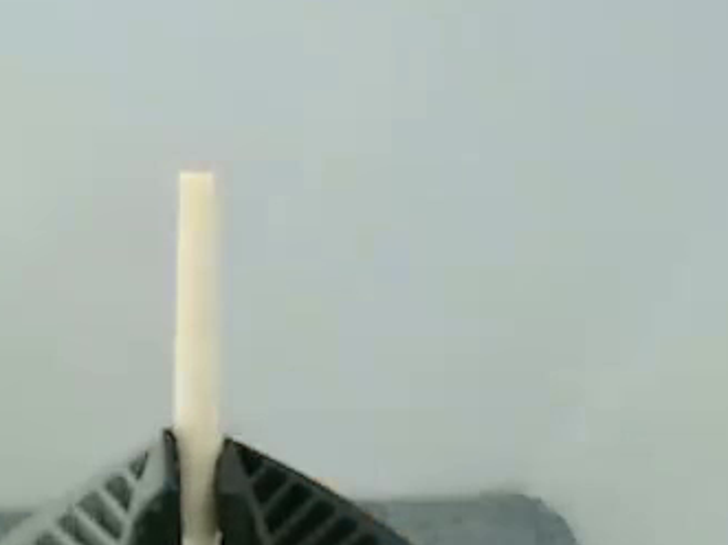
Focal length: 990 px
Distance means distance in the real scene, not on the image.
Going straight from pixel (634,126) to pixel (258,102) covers twenty-seven centimetres.
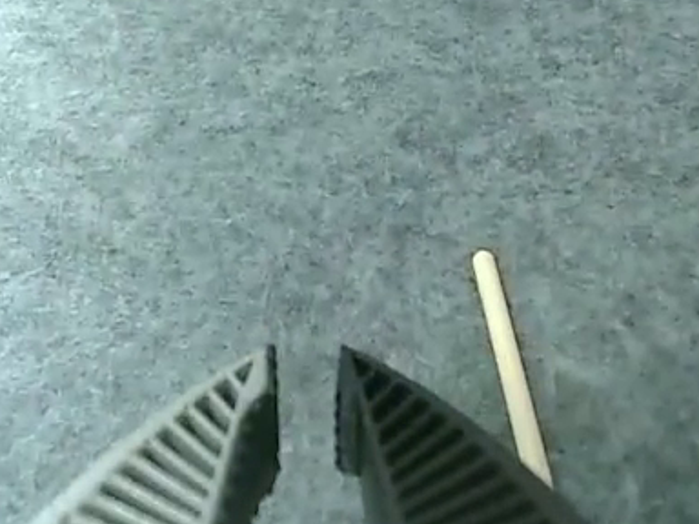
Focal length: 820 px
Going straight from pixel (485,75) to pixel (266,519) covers fourteen centimetres.
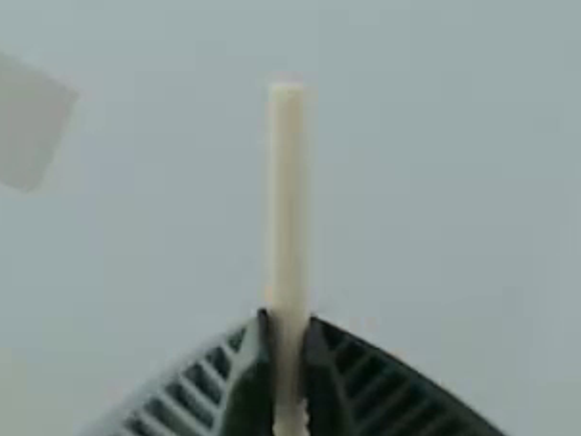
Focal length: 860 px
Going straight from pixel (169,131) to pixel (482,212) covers twenty-three centimetres.
